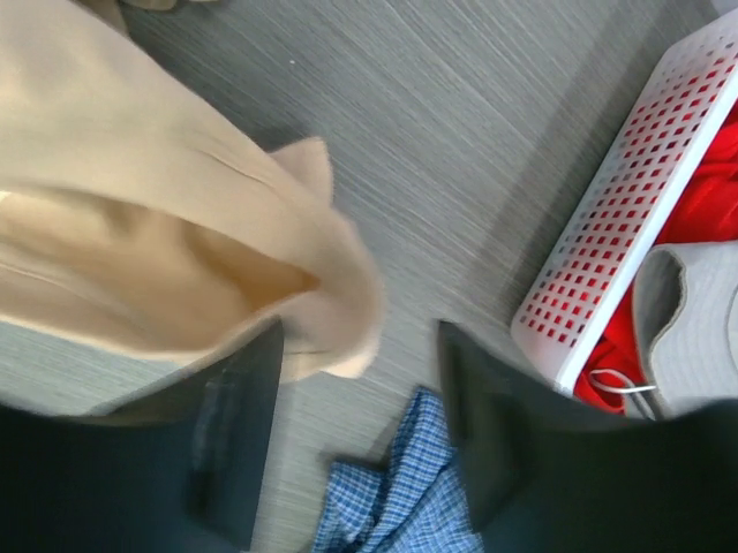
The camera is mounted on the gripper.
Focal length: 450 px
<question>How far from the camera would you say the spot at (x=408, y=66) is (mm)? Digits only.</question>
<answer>296</answer>
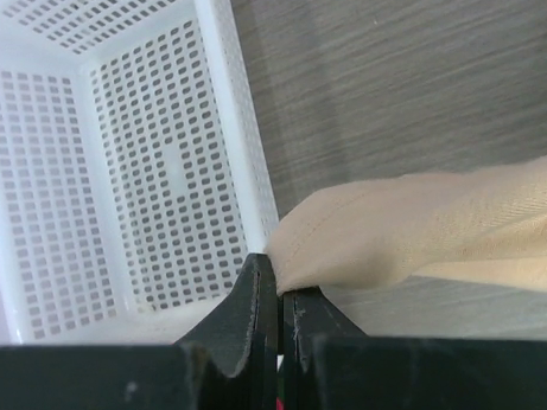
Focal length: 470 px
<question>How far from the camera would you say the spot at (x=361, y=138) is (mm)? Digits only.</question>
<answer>362</answer>
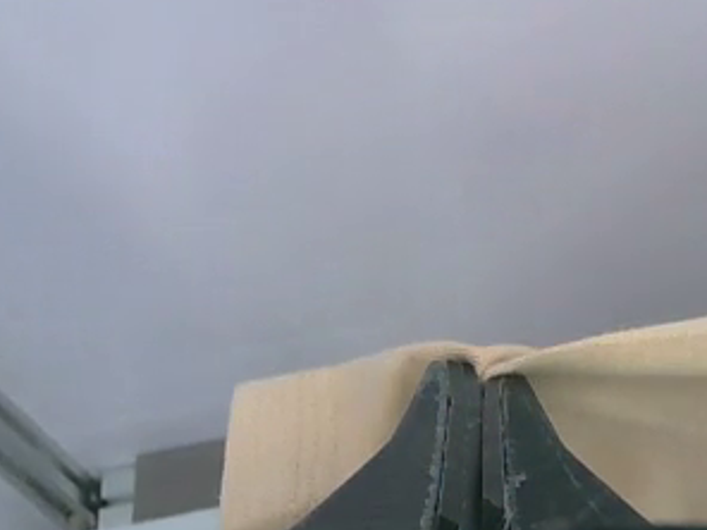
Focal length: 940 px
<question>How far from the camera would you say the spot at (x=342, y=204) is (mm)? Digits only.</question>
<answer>524</answer>
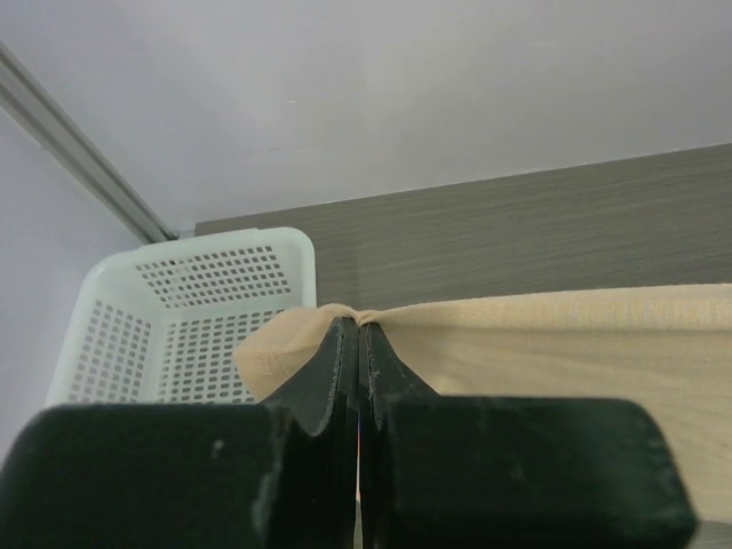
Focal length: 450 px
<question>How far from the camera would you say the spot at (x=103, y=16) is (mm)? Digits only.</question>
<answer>388</answer>
